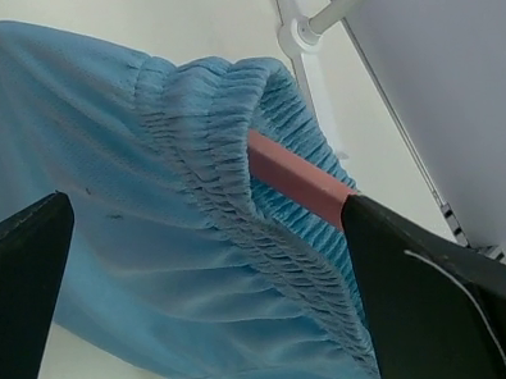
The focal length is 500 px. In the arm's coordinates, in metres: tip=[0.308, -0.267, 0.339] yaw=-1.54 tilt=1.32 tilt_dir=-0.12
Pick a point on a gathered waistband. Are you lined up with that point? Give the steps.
Gathered waistband: pixel (240, 167)
Going straight down, the gripper lands at: (11, 307)
Error right in the image ~ 0.004 m
Error up in the image ~ 0.012 m
Image right, in the arm's axes = (cos(yaw), sin(yaw)) = (cos(-1.54), sin(-1.54)) = (0.031, -1.000)
Image up, in the arm's axes = (-sin(yaw), cos(yaw)) = (1.000, 0.031)
Move = error right * image right + error up * image up = 0.004 * (0.031, -1.000) + 0.012 * (1.000, 0.031) = (0.012, -0.004) m
New position = tip + move = (0.308, -0.267) + (0.012, -0.004) = (0.320, -0.271) m
Distance to move = sqrt(0.012**2 + (-0.004)**2) = 0.013 m
Lined up (within 0.02 m)? 0.013 < 0.02, so yes
